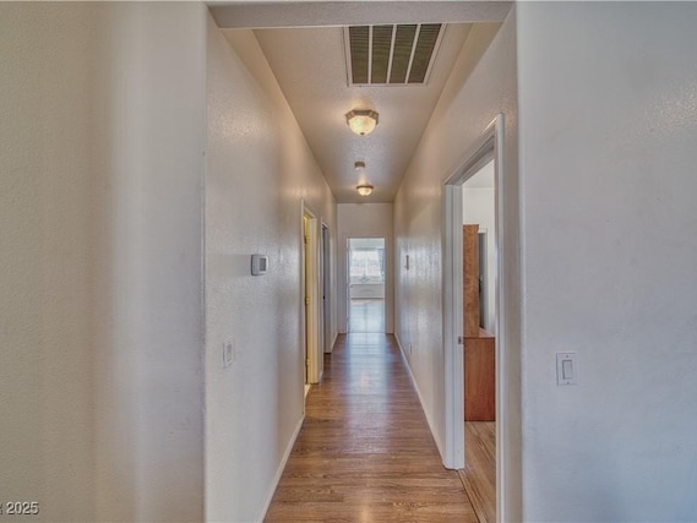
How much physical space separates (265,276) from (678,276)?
1895 mm

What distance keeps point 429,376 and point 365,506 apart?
1.16m

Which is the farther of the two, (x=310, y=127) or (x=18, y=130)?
(x=310, y=127)

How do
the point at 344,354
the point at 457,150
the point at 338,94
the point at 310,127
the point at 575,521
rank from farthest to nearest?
the point at 344,354 → the point at 310,127 → the point at 338,94 → the point at 457,150 → the point at 575,521

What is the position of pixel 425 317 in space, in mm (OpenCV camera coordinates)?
(743, 538, 2974)

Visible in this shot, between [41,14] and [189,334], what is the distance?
1288mm

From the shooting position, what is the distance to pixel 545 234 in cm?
111

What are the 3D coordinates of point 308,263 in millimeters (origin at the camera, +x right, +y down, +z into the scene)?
(-482, 33, 3900)

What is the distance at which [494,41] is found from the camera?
1.34 m

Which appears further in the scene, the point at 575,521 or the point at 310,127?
the point at 310,127

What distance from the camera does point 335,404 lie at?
327 centimetres

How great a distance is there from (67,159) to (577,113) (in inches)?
73.2

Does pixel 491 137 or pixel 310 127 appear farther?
pixel 310 127

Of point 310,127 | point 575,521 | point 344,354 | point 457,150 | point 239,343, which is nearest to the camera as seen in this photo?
point 575,521

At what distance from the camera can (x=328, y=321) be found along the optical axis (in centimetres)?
527

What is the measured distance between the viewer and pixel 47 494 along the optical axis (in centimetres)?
120

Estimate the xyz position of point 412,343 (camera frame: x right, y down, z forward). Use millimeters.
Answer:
(799, 1017, 3870)

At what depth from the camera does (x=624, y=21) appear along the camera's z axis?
3.66ft

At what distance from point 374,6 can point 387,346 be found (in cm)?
501

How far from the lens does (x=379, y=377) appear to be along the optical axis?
158 inches

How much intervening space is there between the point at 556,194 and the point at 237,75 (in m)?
1.49

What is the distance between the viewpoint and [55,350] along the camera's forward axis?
1187 mm

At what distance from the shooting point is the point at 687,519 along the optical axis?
1095 mm
